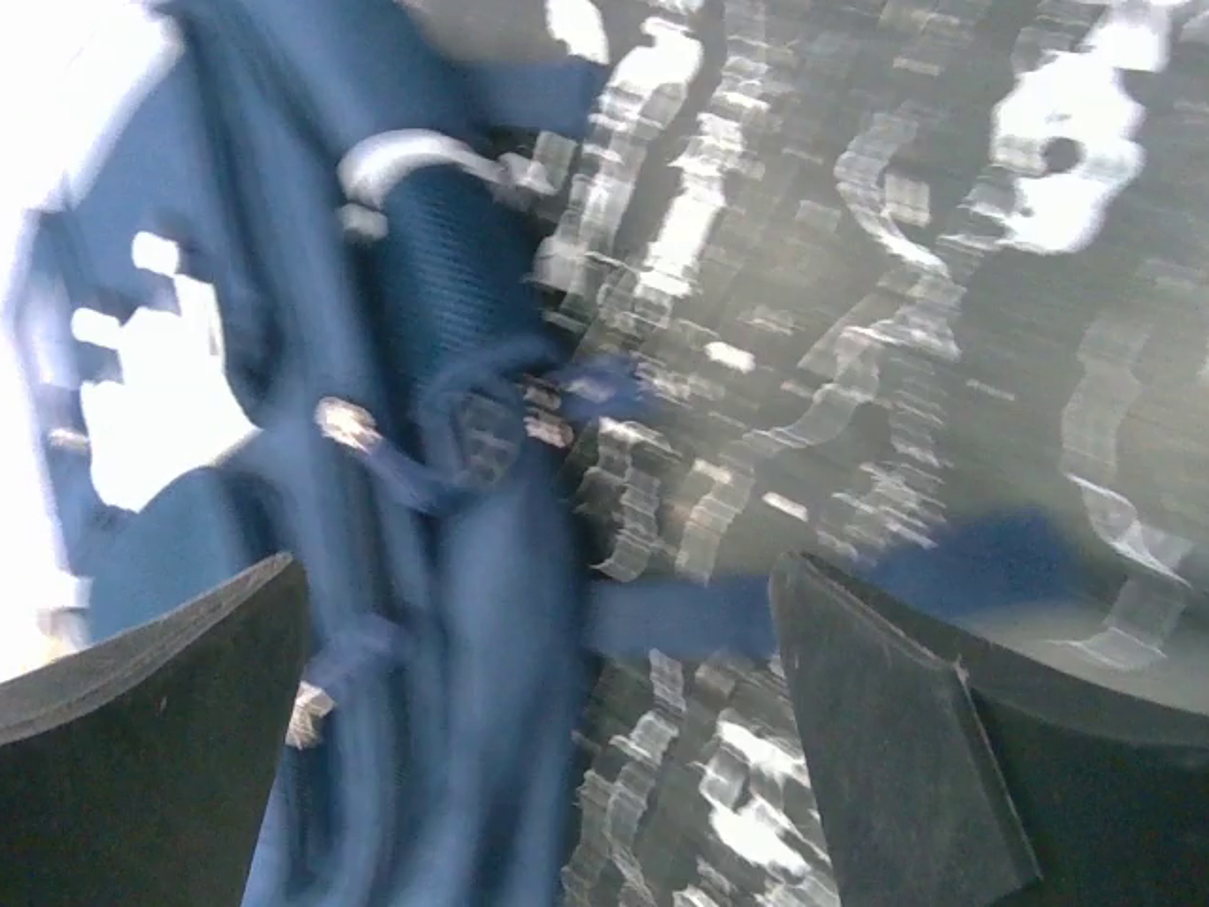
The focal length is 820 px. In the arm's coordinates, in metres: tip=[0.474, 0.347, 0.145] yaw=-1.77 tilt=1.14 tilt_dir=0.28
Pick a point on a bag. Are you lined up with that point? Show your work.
Bag: at (471, 284)
Spot straight below the gripper: (823, 540)
Gap right in the picture ≈ -0.093 m
Gap up in the picture ≈ 0.083 m
Picture right, in the arm's axes = (cos(yaw), sin(yaw)) = (cos(-1.77), sin(-1.77)) = (-0.198, -0.980)
Picture up, in the arm's axes = (-sin(yaw), cos(yaw)) = (0.980, -0.198)
Move = gap right × picture right + gap up × picture up = -0.093 × (-0.198, -0.980) + 0.083 × (0.980, -0.198) = (0.100, 0.075) m
Goal = tip + move = (0.474, 0.347) + (0.100, 0.075) = (0.574, 0.422) m
Length of the move = √(0.100² + 0.075²) = 0.125 m
Lined up (within 0.02 m)? 0.125 ≥ 0.02, so no
